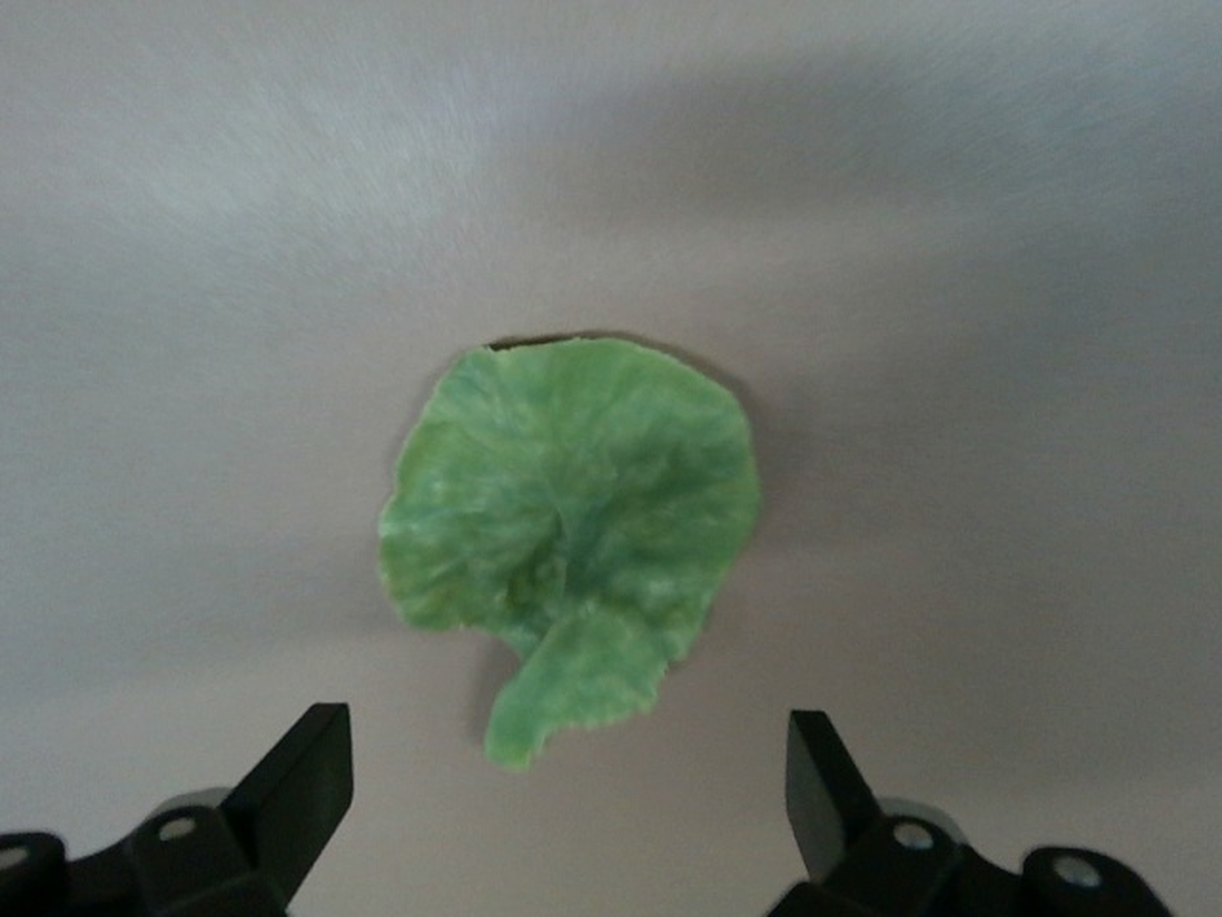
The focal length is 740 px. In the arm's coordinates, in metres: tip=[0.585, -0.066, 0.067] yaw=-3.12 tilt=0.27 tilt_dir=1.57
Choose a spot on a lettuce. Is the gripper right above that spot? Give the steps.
Lettuce: at (569, 526)
Spot straight below the gripper: (584, 588)
Gap right in the picture: about -0.004 m
Gap up in the picture: about 0.021 m
Picture right, in the arm's axes = (cos(yaw), sin(yaw)) = (cos(-3.12), sin(-3.12)) = (-1.000, -0.022)
Picture up, in the arm's axes = (-sin(yaw), cos(yaw)) = (0.022, -1.000)
Move = gap right * picture right + gap up * picture up = -0.004 * (-1.000, -0.022) + 0.021 * (0.022, -1.000) = (0.004, -0.021) m
Goal = tip + move = (0.585, -0.066) + (0.004, -0.021) = (0.589, -0.087) m
Distance to move = sqrt(0.004^2 + (-0.021)^2) = 0.021 m
Lined up (within 0.02 m)? 0.021 >= 0.02, so no
